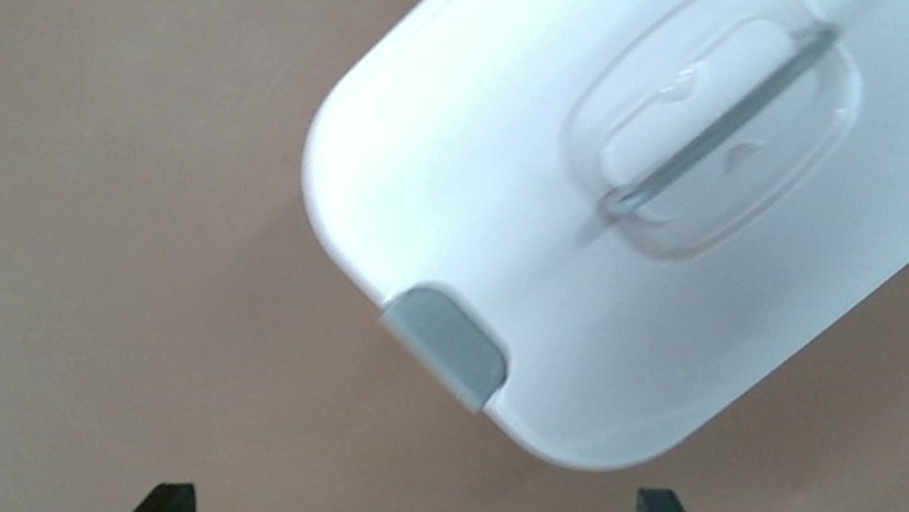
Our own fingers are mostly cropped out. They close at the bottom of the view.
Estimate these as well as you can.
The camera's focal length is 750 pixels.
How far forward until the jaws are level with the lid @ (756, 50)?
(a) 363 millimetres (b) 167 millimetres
(b) 167 millimetres
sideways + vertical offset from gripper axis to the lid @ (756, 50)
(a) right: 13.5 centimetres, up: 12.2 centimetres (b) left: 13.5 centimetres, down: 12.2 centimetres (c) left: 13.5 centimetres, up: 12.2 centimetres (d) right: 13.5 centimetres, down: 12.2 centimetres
(a) right: 13.5 centimetres, up: 12.2 centimetres
